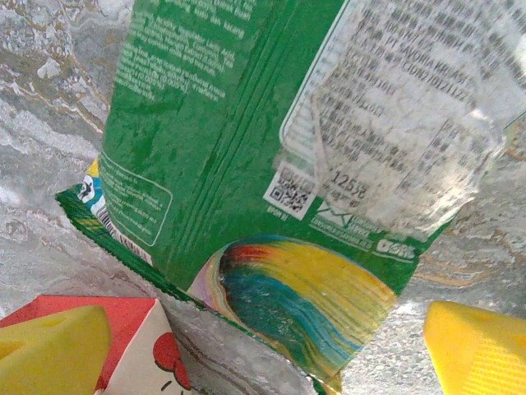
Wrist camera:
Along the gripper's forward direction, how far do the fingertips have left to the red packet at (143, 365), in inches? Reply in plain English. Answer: The approach depth from the fingertips to the red packet at (143, 365) is about 1.4 in.
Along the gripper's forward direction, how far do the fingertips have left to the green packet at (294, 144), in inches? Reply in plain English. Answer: The approach depth from the fingertips to the green packet at (294, 144) is about 0.3 in.
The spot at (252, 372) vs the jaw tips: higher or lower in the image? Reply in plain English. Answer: The spot at (252, 372) is lower in the image.
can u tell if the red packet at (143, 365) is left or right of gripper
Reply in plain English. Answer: Relative to my fingers, the red packet at (143, 365) is on my left.
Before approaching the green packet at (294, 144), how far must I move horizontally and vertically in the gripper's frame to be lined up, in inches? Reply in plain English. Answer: To center the green packet at (294, 144) on the tool axis, the gripper moves 0.3 in right and 2.0 in up.
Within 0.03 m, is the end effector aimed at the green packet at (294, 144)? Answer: No
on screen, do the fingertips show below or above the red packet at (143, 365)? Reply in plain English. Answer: The fingertips appear above the red packet at (143, 365) in the picture.
